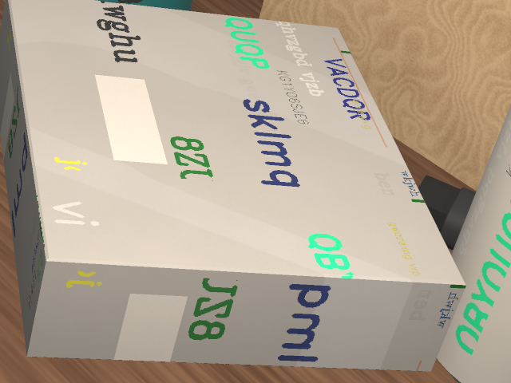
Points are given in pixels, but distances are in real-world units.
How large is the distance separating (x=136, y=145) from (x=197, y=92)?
0.05 m

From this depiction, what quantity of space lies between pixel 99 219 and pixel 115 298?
27mm

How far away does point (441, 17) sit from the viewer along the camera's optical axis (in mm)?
593

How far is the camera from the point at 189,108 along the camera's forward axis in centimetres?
53.0

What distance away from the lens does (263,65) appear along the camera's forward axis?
0.57 metres

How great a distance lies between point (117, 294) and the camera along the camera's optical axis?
1.482 feet

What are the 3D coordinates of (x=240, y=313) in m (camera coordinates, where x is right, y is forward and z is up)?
(-0.005, 0.467, -0.040)

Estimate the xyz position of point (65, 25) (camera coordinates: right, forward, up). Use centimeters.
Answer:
(-7.3, 55.8, 6.4)

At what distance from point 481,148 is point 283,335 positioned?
163mm

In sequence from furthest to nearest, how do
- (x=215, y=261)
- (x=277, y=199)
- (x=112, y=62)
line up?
(x=112, y=62)
(x=277, y=199)
(x=215, y=261)

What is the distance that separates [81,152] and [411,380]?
138 mm

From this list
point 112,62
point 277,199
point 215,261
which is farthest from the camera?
point 112,62

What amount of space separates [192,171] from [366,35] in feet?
0.51

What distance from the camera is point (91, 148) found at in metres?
0.49

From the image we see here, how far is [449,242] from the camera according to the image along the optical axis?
563 mm

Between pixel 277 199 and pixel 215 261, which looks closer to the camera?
pixel 215 261

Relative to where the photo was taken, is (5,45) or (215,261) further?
(5,45)

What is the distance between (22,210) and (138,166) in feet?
0.14

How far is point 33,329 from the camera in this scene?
45.3cm

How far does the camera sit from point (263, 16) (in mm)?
657

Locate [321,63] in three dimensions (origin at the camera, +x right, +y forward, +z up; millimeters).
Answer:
(27, 583, 52)

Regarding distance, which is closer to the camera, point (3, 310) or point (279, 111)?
point (3, 310)

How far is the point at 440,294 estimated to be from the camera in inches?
18.92
